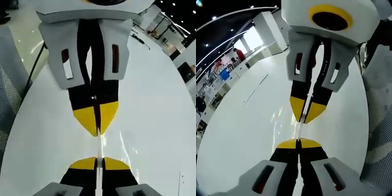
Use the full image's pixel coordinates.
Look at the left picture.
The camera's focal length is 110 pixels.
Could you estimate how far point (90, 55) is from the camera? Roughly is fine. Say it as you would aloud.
three hundred ninety-one millimetres
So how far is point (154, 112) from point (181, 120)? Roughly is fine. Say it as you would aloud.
two hundred seventy-nine millimetres
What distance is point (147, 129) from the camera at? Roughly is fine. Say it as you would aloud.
three hundred twenty-three millimetres
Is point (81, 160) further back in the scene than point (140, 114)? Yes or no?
no
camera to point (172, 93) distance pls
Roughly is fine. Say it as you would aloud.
five hundred ninety-four millimetres
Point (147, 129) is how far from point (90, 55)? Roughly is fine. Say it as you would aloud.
three hundred twenty-eight millimetres
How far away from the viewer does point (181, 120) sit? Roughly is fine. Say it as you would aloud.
four hundred eighty-one millimetres
